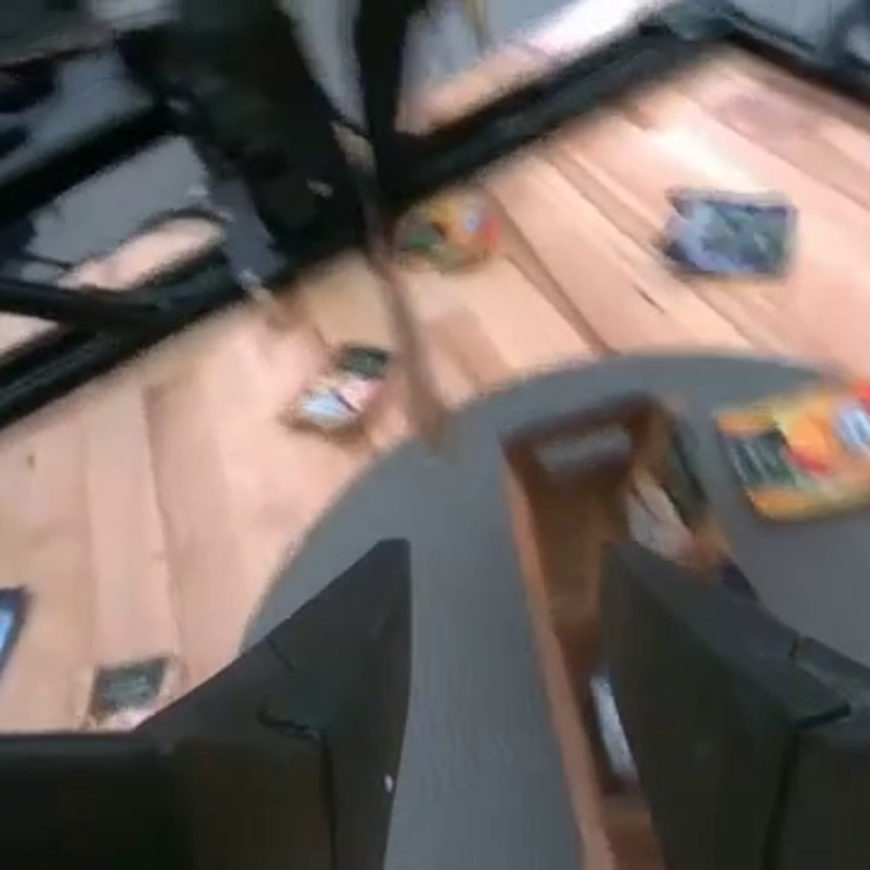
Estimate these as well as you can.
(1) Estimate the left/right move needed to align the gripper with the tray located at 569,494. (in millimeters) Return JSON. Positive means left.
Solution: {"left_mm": -50}
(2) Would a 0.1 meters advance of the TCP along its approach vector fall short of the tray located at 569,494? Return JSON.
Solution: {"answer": true}
